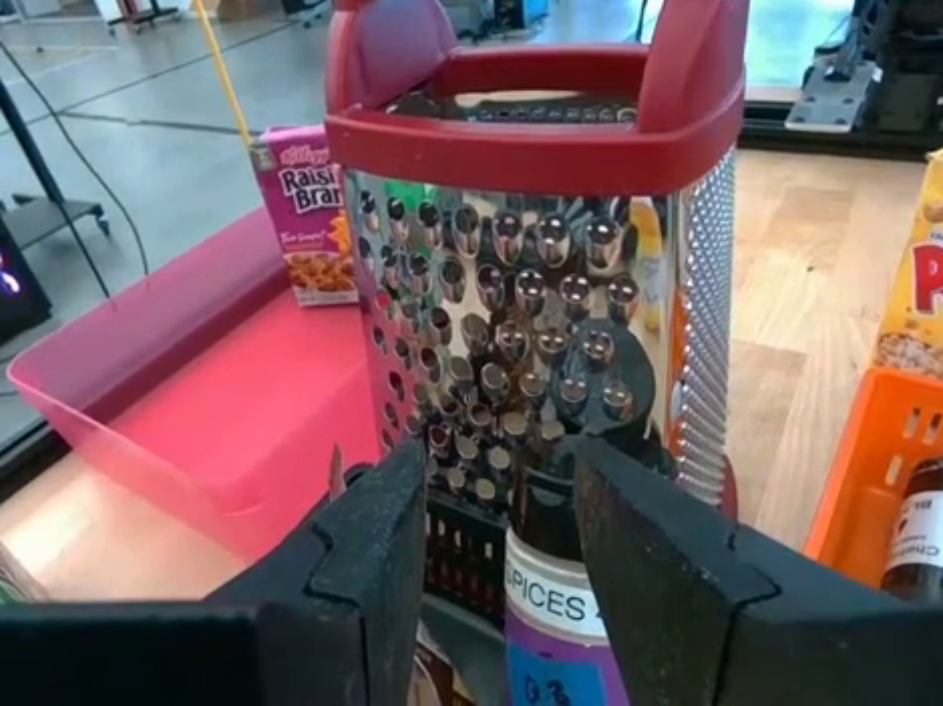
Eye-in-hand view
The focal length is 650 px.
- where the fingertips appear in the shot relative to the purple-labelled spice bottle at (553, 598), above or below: Above
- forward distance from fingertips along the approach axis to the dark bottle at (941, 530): 0.089 m
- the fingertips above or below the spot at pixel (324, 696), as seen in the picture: Above
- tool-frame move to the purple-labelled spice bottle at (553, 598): Right 0.020 m / down 0.062 m / forward 0.040 m
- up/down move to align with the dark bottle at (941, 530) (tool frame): Down 0.077 m
